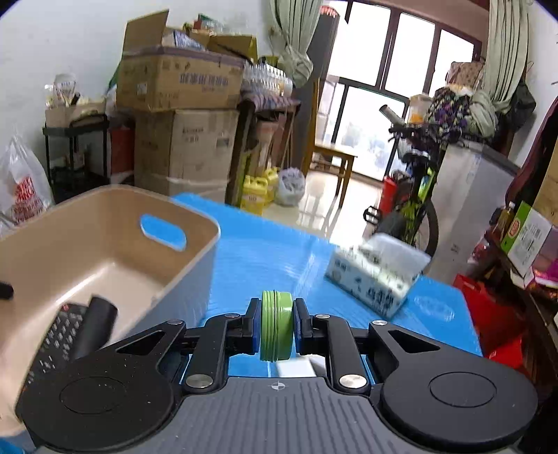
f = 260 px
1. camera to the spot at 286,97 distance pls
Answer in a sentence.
Along the camera's viewing axis, the spot at 286,97 is 1428 mm out.
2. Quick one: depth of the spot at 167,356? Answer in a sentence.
The spot at 167,356 appears at a camera distance of 68 mm.
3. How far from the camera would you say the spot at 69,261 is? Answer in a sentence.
As far as I can tell, the spot at 69,261 is 258 mm from the camera.
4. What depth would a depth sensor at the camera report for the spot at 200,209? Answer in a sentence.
From the viewpoint of this photo, the spot at 200,209 is 531 mm away.
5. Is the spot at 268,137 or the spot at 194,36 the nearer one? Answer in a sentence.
Between the spot at 268,137 and the spot at 194,36, the one that comes first in depth is the spot at 194,36.
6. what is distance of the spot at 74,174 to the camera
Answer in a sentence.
Along the camera's viewing axis, the spot at 74,174 is 794 mm out.
